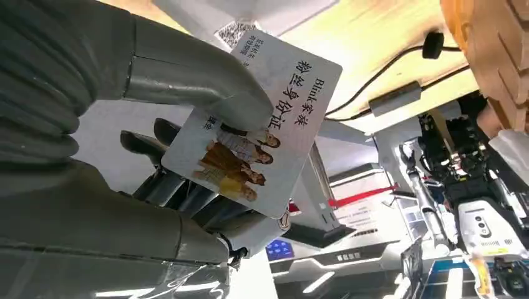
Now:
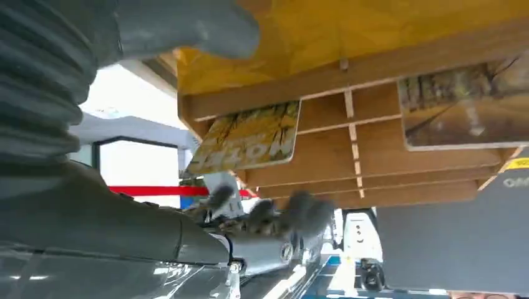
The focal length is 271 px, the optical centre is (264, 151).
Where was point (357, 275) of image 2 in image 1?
[493, 278]
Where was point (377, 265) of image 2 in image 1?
[518, 262]
